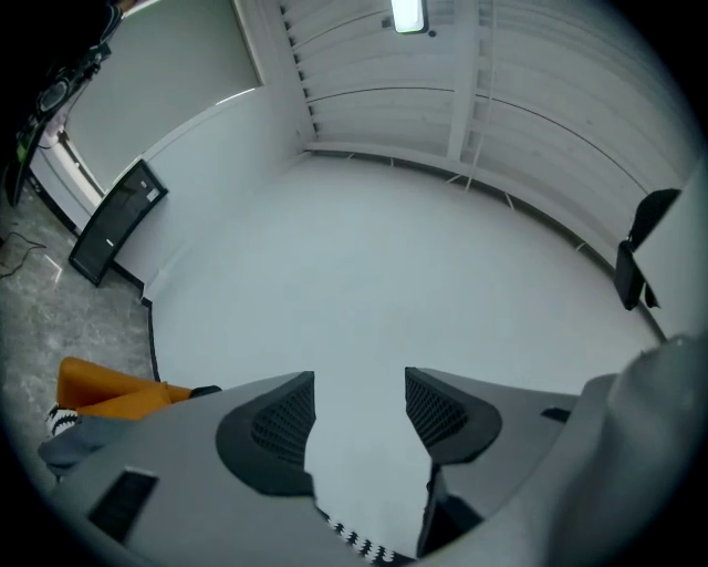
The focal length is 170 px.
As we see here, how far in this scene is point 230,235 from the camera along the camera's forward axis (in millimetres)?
1338

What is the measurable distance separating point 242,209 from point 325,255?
1.359 m

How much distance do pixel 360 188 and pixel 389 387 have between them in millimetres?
1368

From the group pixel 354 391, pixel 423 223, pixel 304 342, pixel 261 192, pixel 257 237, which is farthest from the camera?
pixel 261 192

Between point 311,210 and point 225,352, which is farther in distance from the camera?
point 311,210

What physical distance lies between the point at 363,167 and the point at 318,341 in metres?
1.615

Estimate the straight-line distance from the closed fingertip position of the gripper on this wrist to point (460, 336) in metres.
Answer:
0.670

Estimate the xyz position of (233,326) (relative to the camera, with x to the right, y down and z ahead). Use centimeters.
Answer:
(-70.0, 24.4, 83.0)

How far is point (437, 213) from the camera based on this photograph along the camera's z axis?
0.964 meters

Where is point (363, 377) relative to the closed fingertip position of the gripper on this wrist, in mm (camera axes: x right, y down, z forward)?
(26, 319, 507)

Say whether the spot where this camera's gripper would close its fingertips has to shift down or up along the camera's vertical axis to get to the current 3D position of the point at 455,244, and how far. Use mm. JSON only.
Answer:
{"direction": "up", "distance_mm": 272}

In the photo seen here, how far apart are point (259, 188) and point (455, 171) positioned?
2017mm

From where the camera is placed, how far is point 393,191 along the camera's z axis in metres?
1.164

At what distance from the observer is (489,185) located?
979 mm

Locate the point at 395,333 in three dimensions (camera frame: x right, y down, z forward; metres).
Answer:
(0.171, 0.210, 0.676)

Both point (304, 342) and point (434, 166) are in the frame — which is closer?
point (304, 342)

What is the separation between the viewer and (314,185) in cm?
143.9

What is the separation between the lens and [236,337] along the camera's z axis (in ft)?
2.597

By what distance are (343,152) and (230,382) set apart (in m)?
2.463

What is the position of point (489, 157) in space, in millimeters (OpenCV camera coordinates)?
(940, -883, 807)

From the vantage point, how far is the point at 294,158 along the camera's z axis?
1706 millimetres

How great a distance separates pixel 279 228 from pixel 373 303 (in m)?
0.961

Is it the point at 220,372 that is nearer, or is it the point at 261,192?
the point at 220,372

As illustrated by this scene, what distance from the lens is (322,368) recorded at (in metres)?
0.661

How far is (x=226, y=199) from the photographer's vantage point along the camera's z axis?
140.2 cm

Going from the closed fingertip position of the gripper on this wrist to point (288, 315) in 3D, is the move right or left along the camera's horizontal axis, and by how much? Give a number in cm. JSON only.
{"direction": "left", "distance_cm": 35.2}

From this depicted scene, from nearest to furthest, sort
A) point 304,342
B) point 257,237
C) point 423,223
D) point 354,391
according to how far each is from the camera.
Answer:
point 354,391
point 304,342
point 423,223
point 257,237
